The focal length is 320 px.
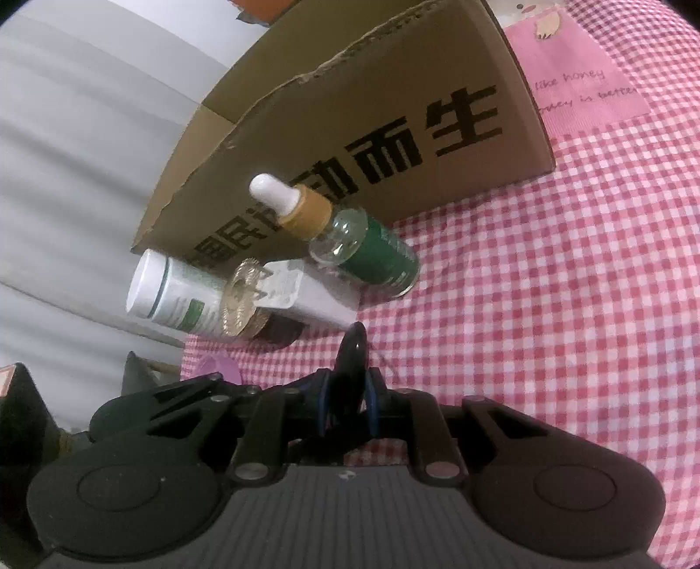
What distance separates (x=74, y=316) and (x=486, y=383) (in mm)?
1188

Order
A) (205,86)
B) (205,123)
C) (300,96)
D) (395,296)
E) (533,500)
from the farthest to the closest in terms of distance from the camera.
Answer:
(205,86) → (205,123) → (395,296) → (300,96) → (533,500)

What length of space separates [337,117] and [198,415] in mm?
113

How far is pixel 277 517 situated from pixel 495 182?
0.163 m

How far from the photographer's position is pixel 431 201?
166mm

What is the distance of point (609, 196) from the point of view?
0.105 meters

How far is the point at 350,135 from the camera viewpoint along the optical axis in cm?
12.2

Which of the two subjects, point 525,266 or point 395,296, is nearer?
point 525,266

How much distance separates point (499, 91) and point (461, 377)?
0.121m

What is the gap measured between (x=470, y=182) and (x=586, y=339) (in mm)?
93

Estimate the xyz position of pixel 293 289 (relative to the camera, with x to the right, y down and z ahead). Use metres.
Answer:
(-0.028, -0.005, 0.175)

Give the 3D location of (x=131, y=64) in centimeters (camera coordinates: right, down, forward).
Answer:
(-91.4, -99.6, 89.0)

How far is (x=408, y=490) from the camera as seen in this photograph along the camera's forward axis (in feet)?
0.169

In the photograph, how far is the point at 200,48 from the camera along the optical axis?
3.010 feet

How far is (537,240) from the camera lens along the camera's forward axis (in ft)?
0.417

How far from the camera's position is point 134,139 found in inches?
37.77

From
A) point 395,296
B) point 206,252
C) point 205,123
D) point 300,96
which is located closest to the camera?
point 300,96

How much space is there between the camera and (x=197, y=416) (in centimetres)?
7.8

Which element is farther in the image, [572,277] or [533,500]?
[572,277]

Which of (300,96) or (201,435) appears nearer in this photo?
(201,435)

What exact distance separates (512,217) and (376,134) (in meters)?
0.074

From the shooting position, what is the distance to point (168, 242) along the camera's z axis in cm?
21.3

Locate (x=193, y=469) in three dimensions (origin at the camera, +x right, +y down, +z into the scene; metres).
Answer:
(-0.029, 0.033, 0.052)
